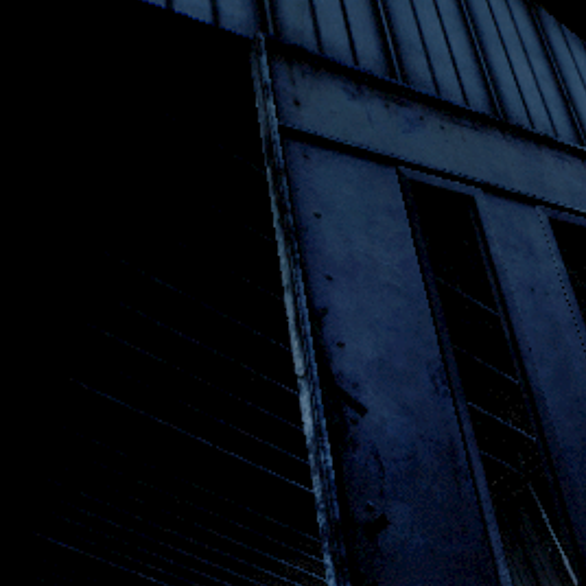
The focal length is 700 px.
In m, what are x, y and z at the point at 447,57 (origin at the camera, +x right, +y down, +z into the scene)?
(1.70, -2.50, 7.93)

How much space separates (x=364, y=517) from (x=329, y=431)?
584 millimetres

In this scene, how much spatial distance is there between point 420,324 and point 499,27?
5283 millimetres

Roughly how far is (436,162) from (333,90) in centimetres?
105

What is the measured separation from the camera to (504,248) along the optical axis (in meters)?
6.12

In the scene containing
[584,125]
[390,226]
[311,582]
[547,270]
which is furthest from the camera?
[311,582]

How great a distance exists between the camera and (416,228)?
5810 millimetres

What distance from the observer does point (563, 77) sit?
8875 millimetres

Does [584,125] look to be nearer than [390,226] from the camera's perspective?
No

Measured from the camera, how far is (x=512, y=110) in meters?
7.89

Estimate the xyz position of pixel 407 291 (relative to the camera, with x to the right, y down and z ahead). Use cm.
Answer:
(87, -1, 535)

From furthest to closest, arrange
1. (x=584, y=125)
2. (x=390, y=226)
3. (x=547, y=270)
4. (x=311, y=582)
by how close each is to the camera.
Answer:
1. (x=311, y=582)
2. (x=584, y=125)
3. (x=547, y=270)
4. (x=390, y=226)

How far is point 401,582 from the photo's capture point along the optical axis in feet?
12.7

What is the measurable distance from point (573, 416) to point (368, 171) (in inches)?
103

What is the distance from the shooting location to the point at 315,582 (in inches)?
1042

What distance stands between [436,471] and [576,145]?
472cm

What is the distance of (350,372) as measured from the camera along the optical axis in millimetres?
4691

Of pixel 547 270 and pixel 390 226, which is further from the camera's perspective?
pixel 547 270

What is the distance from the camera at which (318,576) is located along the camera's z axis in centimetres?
2591

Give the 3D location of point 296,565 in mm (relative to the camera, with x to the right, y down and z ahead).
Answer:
(13, 10252, 25827)

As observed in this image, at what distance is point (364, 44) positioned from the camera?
7.39 metres

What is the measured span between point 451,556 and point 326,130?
3.61 m
